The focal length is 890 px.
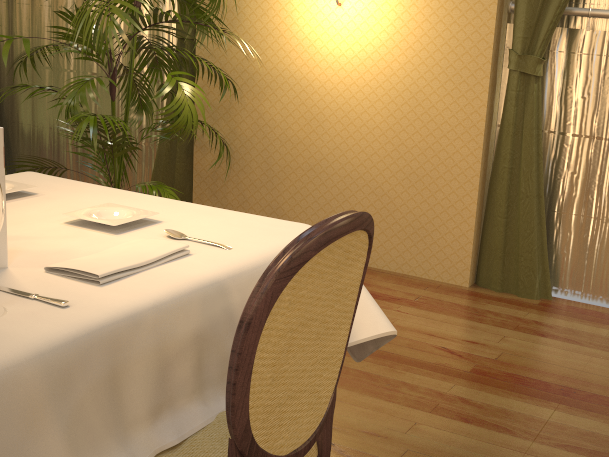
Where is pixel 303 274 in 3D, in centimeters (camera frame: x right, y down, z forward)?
(0, 7, 144)

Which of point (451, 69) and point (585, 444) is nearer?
point (585, 444)

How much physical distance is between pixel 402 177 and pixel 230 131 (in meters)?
1.02

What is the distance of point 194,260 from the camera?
1.88m

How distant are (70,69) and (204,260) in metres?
3.96

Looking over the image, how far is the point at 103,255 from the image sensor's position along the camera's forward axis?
5.99 ft

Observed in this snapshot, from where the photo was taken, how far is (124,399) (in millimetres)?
1581

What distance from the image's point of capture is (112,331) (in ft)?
5.07

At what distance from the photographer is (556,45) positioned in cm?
401

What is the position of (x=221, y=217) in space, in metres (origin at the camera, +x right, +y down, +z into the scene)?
(-0.21, -0.03, 2.25)

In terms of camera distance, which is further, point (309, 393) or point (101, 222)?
point (101, 222)

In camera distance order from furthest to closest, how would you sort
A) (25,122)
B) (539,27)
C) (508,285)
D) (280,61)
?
(25,122) → (280,61) → (508,285) → (539,27)

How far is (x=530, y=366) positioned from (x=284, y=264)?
86.6 inches

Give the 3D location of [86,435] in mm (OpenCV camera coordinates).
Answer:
(-356, 340, 1487)

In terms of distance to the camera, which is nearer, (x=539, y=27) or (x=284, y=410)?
(x=284, y=410)

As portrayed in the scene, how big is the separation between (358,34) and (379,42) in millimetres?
119

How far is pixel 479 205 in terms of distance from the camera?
419 cm

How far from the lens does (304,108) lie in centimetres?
453

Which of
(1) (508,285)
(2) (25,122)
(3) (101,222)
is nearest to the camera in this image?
(3) (101,222)

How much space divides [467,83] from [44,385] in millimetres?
3034

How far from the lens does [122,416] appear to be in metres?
1.57

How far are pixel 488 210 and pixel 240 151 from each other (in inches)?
54.7

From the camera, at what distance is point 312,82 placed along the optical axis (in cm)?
447
